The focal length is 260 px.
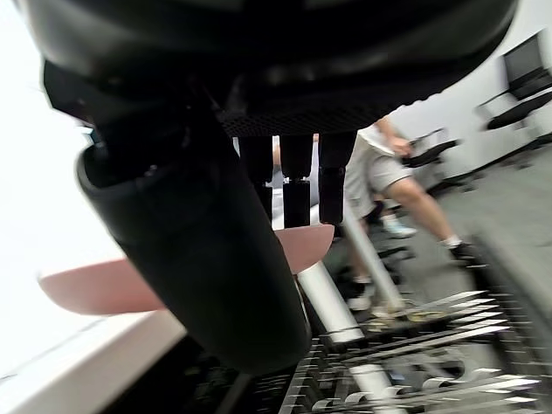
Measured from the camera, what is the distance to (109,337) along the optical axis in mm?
239

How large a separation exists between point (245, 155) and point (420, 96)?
0.087 metres

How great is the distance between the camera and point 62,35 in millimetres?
39

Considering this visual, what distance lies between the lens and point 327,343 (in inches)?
22.21

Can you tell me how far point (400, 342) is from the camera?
472 mm

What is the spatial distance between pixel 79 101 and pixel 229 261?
4.1 centimetres

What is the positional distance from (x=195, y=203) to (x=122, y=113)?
0.065ft

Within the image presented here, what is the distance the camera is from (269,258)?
0.063 meters

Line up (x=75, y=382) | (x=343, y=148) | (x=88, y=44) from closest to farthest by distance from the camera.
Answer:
(x=88, y=44) → (x=343, y=148) → (x=75, y=382)

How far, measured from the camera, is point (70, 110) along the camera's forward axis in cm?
5.3

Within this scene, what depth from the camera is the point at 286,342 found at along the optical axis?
0.232ft

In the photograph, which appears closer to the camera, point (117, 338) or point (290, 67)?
point (290, 67)

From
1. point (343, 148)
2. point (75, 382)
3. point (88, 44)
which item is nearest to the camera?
point (88, 44)

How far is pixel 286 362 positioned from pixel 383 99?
0.238ft

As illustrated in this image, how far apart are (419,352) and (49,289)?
520mm

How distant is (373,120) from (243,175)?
0.142 ft

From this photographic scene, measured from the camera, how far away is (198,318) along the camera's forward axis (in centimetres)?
6.0

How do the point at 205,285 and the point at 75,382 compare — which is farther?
the point at 75,382

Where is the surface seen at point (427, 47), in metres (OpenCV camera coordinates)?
(0.025, -0.026, 0.043)

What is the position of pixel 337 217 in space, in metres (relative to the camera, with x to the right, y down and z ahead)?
(0.039, 0.007, 0.165)

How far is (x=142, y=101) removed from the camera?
0.152 feet

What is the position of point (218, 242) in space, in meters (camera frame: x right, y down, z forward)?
(-0.012, 0.007, 0.054)

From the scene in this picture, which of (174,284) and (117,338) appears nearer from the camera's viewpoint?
(174,284)
